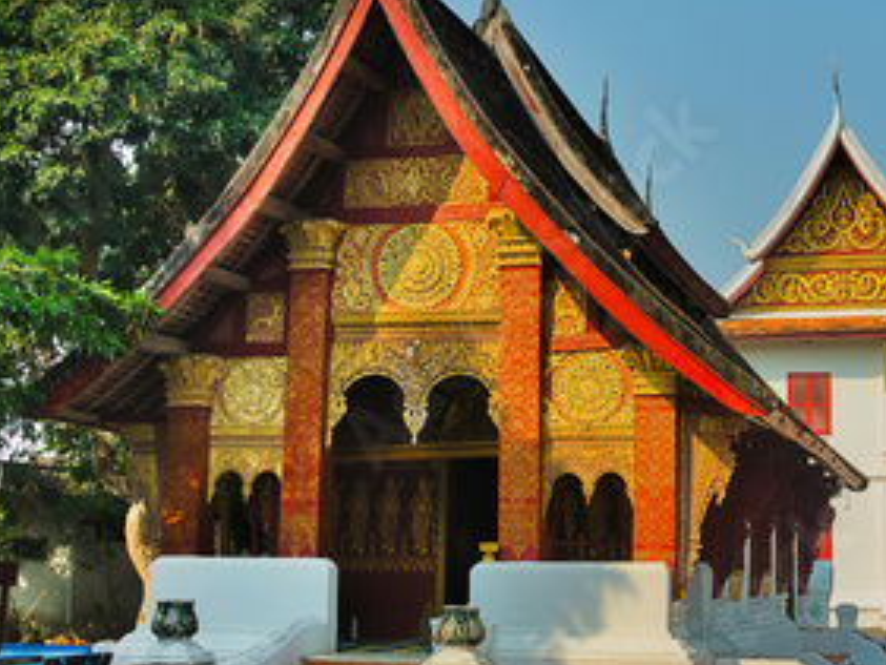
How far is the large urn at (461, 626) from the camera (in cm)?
1021.9
